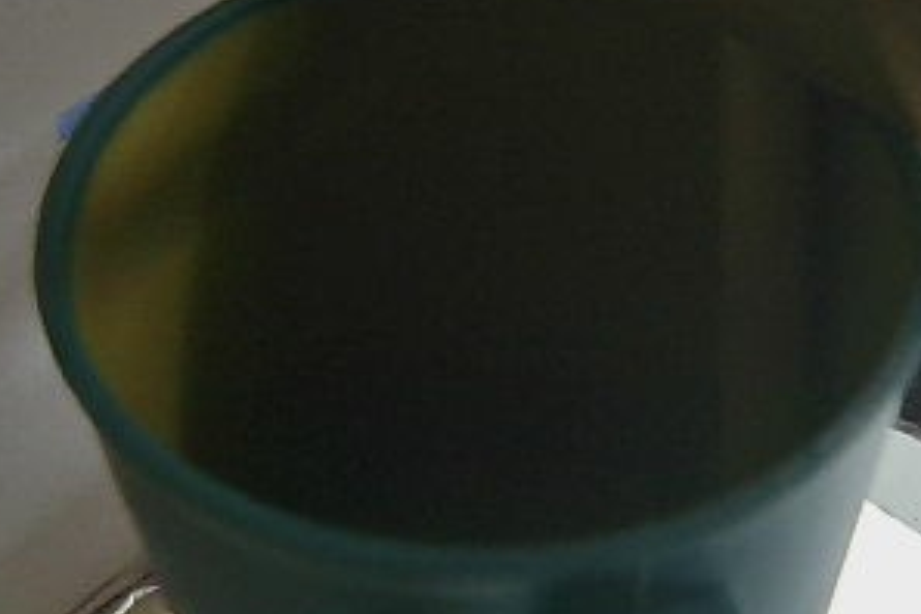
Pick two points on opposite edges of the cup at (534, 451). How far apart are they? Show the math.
True size ~ 6.2 cm
Edges: (66, 373), (858, 505)
Apparent size = sqrt((858 - 66)**2 + (505 - 373)**2) = 803 px
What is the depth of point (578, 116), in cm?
15.5
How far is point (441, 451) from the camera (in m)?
0.178
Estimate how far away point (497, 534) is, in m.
0.187
